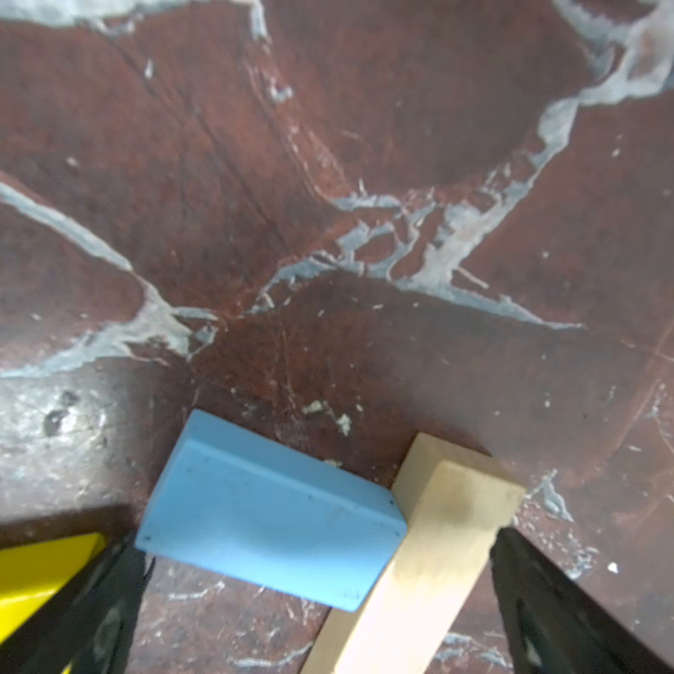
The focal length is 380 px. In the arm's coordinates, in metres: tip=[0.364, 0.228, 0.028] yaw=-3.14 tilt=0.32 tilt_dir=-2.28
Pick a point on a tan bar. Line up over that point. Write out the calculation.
Tan bar: pixel (427, 555)
Spot straight below the gripper: (319, 546)
Offset right in the picture ≈ 0.030 m
Offset up in the picture ≈ -0.008 m
Picture right, in the arm's axes = (cos(yaw), sin(yaw)) = (cos(-3.14), sin(-3.14)) = (-1.000, -0.002)
Picture up, in the arm's axes = (-sin(yaw), cos(yaw)) = (0.002, -1.000)
Move = offset right × picture right + offset up × picture up = 0.030 × (-1.000, -0.002) + (-0.008) × (0.002, -1.000) = (-0.030, 0.008) m
Goal = tip + move = (0.364, 0.228) + (-0.030, 0.008) = (0.334, 0.236) m
Length of the move = √((-0.030)² + 0.008²) = 0.031 m
Lined up before the move (within 0.02 m)? 0.031 ≥ 0.02, so no
